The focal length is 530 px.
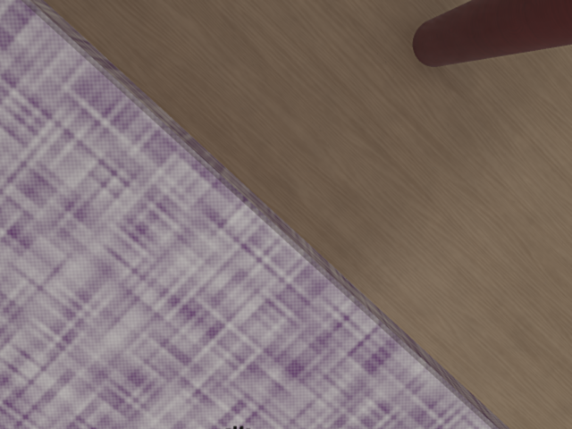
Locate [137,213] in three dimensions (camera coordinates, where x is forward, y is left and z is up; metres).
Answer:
(0.238, 0.066, 0.001)

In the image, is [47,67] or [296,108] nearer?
[47,67]

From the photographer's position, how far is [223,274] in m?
0.245

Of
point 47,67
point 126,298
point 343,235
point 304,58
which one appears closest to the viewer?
point 47,67

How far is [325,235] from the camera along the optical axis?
1111 mm

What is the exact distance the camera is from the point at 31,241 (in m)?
0.239

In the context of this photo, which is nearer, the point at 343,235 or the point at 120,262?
the point at 120,262

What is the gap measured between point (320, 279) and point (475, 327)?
40.39 inches

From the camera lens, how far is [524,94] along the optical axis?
1061 mm

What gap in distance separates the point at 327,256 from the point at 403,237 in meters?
0.164

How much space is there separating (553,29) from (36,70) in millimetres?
517

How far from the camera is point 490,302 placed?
1.156m

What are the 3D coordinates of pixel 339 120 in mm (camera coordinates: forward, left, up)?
(1060, -106, 187)

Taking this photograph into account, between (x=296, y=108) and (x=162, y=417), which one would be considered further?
(x=296, y=108)

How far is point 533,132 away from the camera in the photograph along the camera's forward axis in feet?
3.537

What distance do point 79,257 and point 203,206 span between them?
61 millimetres

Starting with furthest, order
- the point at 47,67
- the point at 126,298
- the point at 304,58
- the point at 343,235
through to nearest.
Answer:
the point at 343,235
the point at 304,58
the point at 126,298
the point at 47,67

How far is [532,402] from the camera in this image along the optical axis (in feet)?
3.980

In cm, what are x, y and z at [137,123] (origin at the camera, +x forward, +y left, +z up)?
(22.9, 6.4, 3.9)

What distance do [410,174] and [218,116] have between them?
405 millimetres

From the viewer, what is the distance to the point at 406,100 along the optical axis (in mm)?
1056

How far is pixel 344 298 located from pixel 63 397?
0.143 m

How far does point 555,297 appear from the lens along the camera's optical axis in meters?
1.158
